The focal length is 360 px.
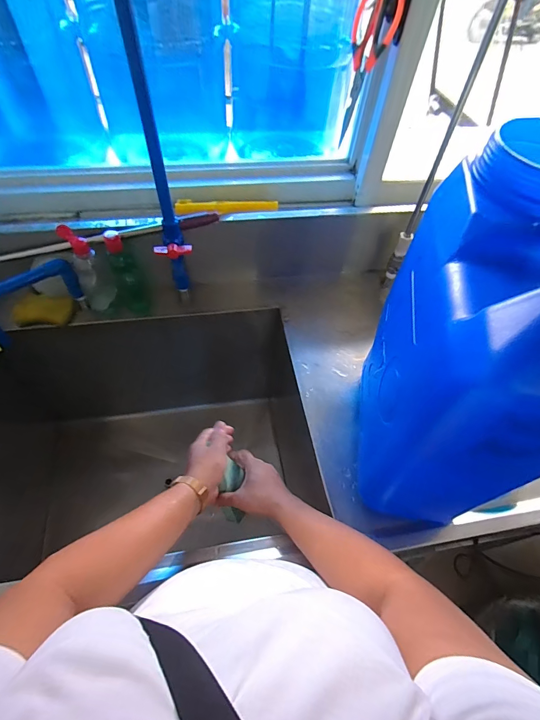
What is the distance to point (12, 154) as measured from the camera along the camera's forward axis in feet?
3.12

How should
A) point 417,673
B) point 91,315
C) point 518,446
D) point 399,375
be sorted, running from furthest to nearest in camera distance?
point 91,315 → point 399,375 → point 518,446 → point 417,673

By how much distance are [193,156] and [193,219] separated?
336mm

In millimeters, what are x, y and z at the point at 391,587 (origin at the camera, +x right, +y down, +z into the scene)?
(123, 232, 342)

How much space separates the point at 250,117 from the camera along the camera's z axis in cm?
88.0

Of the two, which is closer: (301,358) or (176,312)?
(301,358)

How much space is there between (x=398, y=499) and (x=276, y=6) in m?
0.89

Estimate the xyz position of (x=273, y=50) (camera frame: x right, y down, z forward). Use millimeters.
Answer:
(6, -599, 783)

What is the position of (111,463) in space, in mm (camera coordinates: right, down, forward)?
(-519, 347, 1155)

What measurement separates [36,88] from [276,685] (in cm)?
126.0

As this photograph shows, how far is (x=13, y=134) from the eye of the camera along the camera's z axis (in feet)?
3.07

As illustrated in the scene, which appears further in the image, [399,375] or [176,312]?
[176,312]

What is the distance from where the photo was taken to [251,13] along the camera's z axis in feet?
2.43

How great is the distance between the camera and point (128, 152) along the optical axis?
0.88m

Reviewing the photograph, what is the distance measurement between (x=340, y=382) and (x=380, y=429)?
22.9 cm

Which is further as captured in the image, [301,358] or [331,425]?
[301,358]

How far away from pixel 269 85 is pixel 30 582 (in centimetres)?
95.9

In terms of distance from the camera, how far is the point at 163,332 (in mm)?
1197

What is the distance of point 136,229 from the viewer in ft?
2.24

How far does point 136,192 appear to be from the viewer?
782mm

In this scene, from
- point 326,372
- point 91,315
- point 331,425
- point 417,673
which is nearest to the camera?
point 417,673

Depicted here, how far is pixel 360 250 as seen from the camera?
0.86 metres

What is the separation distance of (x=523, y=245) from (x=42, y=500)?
1034mm
